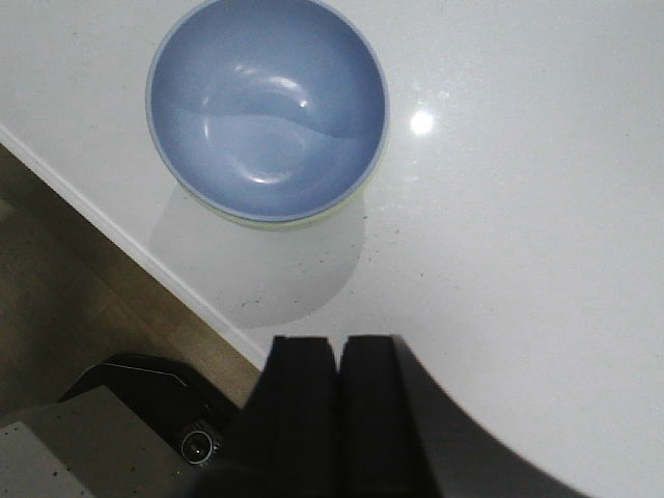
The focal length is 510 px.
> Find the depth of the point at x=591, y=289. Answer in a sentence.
By my estimate, the point at x=591, y=289 is 32.8 centimetres from the camera.
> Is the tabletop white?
Yes, it's white.
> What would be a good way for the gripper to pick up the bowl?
Pinch it by the rim.
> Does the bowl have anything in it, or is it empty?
The bowl is empty.
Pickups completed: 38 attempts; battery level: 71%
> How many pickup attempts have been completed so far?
38 attempts
